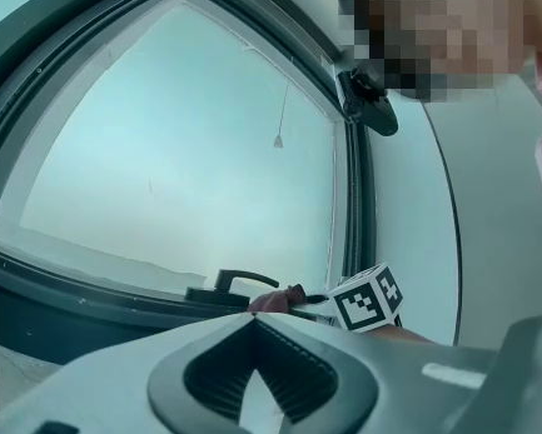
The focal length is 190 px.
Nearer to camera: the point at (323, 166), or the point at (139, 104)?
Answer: the point at (139, 104)
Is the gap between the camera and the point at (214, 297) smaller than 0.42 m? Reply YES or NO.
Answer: YES
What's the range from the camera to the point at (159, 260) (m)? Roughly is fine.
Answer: approximately 0.27 m
